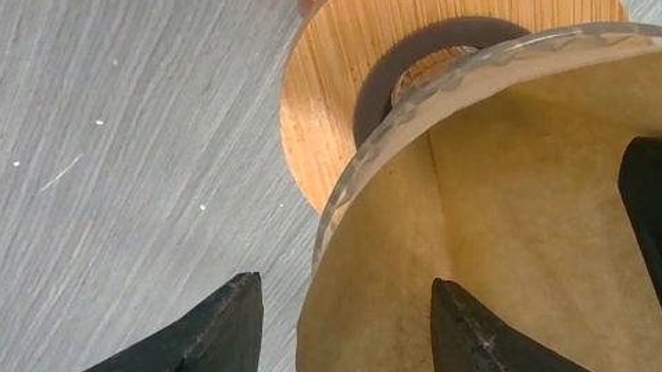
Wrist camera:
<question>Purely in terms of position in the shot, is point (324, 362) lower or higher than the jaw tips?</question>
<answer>Lower</answer>
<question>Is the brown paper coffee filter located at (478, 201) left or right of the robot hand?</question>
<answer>Right</answer>
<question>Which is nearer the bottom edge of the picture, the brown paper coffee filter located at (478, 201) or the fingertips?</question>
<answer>The fingertips</answer>
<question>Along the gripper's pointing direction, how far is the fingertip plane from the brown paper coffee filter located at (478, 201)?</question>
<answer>2.6 centimeters</answer>
